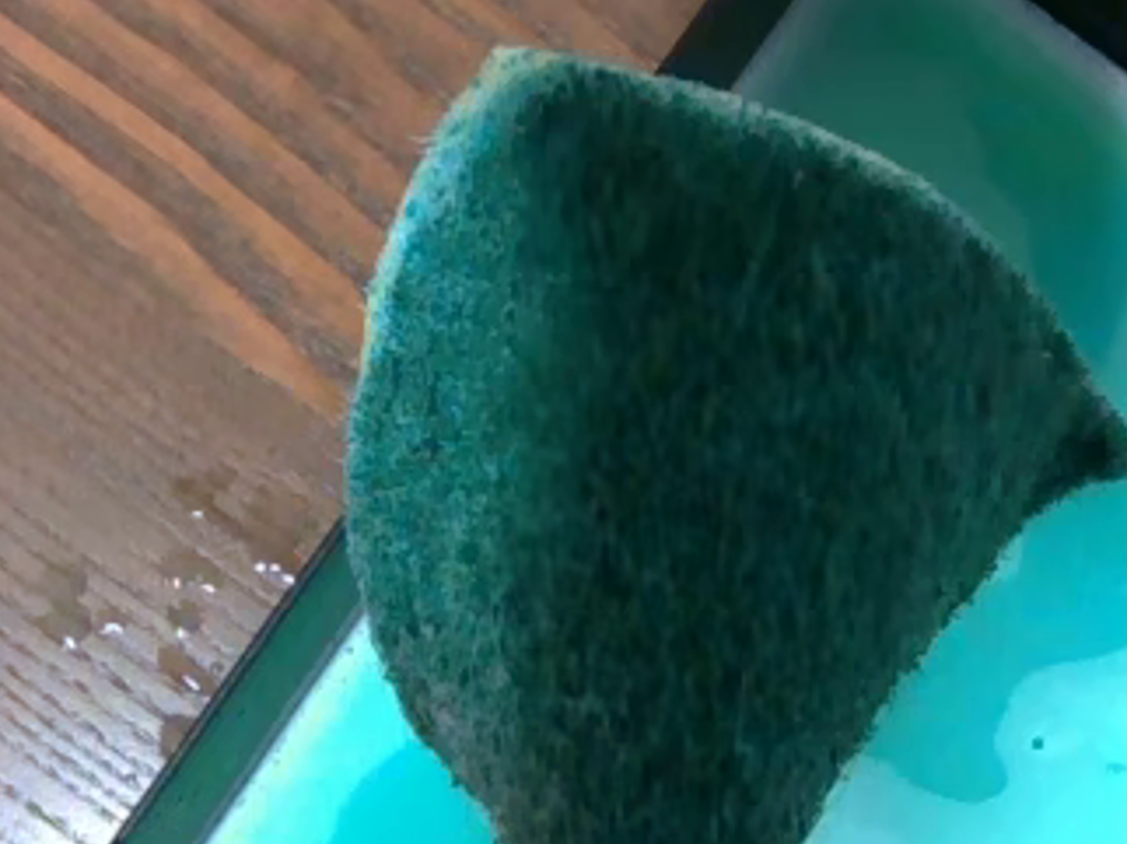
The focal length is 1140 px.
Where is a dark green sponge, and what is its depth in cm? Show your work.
Position in the image: (726, 414)
Edge pixels: (445, 760), (884, 165)
Span in the image = √((884 − 445)² + (760 − 165)²) = 739 px
Real span ≈ 4.9 cm
Distance = focal length × real span ÷ span in the image = 1140 × 4.9 ÷ 739 = 7.6 cm
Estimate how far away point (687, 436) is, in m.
0.072
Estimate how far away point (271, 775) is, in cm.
16.5
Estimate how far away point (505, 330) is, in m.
0.073
